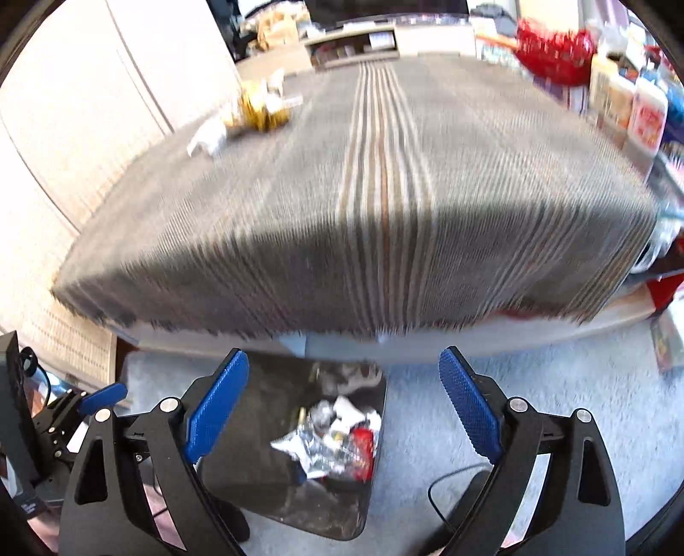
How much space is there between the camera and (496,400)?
0.067 metres

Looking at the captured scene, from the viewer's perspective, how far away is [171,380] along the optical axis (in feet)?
1.794

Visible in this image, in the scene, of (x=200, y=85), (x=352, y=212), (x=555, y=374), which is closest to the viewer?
(x=352, y=212)

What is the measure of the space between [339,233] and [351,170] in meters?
0.054

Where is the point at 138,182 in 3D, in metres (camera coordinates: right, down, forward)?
(-0.393, -0.192, 0.371)

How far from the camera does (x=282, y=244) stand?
0.167 meters

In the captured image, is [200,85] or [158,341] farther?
[200,85]

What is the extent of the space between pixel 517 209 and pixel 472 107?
0.533 feet

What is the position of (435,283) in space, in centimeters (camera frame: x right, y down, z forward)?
(7.4, 0.2, 19.5)

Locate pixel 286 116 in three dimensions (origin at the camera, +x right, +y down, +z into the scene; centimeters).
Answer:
(-6.5, -19.6, 26.4)

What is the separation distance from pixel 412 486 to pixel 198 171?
56.9cm

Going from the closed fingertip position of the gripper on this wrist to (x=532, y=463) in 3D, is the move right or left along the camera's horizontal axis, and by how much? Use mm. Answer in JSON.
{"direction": "right", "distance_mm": 47}

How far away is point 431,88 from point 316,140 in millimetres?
182

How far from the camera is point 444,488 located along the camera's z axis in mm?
318

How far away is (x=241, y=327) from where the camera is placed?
293 millimetres

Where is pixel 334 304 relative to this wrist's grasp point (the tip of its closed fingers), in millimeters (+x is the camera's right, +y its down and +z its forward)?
(-7, -16, 100)

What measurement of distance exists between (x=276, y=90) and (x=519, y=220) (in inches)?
11.50

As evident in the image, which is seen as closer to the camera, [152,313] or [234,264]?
[234,264]

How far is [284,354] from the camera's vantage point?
0.281 metres

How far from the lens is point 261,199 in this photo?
0.184m

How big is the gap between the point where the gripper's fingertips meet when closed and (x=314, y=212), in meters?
0.086

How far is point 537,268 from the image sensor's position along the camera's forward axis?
0.556 feet

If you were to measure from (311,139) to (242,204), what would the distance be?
0.096 m

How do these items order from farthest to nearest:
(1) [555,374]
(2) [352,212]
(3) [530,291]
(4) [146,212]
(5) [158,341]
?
1. (5) [158,341]
2. (1) [555,374]
3. (4) [146,212]
4. (3) [530,291]
5. (2) [352,212]

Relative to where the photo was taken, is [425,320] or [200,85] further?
[200,85]

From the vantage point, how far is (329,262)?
0.179 m

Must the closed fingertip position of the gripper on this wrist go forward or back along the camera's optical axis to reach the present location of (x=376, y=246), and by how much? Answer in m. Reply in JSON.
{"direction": "forward", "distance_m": 0.033}
